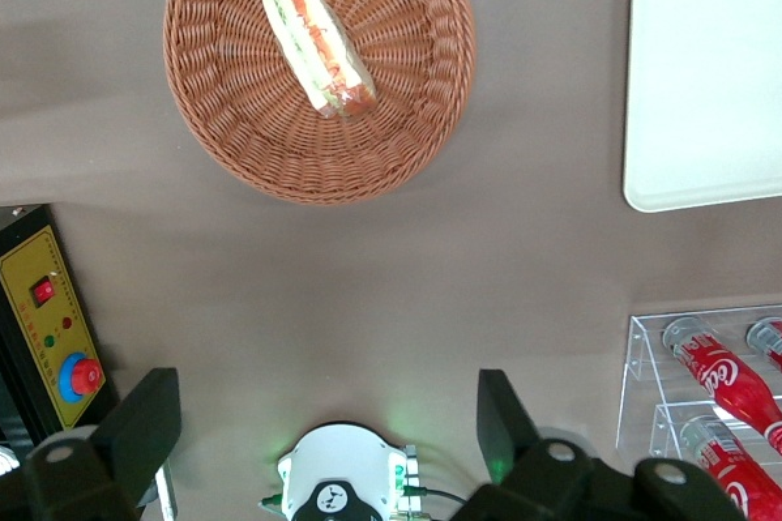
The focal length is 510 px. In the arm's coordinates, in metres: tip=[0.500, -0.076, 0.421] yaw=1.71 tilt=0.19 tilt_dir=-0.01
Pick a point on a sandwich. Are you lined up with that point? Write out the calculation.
Sandwich: at (316, 39)
Spot straight below the gripper: (366, 130)
Error right in the picture ≈ -0.039 m
Error up in the picture ≈ 0.095 m
Picture right, in the arm's axes = (cos(yaw), sin(yaw)) = (cos(1.71), sin(1.71)) = (-0.139, 0.990)
Picture up, in the arm's axes = (-sin(yaw), cos(yaw)) = (-0.990, -0.139)
Move = error right × picture right + error up × picture up = -0.039 × (-0.139, 0.990) + 0.095 × (-0.990, -0.139) = (-0.089, -0.052) m
Target = tip + move = (0.500, -0.076) + (-0.089, -0.052) = (0.411, -0.128) m
Length of the move = √((-0.089)² + (-0.052)²) = 0.103 m
Lined up (within 0.02 m)? 0.103 ≥ 0.02, so no
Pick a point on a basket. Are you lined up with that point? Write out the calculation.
Basket: at (223, 102)
Spot straight below the gripper: (366, 130)
Error right in the picture ≈ -0.150 m
Error up in the picture ≈ 0.032 m
Picture right, in the arm's axes = (cos(yaw), sin(yaw)) = (cos(1.71), sin(1.71)) = (-0.139, 0.990)
Picture up, in the arm's axes = (-sin(yaw), cos(yaw)) = (-0.990, -0.139)
Move = error right × picture right + error up × picture up = -0.150 × (-0.139, 0.990) + 0.032 × (-0.990, -0.139) = (-0.011, -0.153) m
Target = tip + move = (0.500, -0.076) + (-0.011, -0.153) = (0.489, -0.229) m
Length of the move = √((-0.011)² + (-0.153)²) = 0.153 m
Lined up (within 0.02 m)? 0.153 ≥ 0.02, so no
